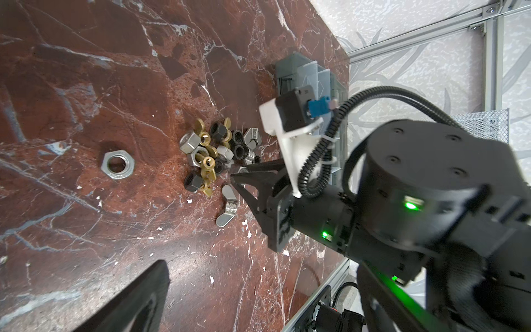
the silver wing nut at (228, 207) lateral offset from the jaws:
left 0.050 metres
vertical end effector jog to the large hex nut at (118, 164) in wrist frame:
up 0.009 metres
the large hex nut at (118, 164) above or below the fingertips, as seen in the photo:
above
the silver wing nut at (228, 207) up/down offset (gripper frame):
down 0.080 metres
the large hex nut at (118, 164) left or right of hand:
left
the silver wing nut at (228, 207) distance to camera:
0.264 metres
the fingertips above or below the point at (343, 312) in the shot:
above
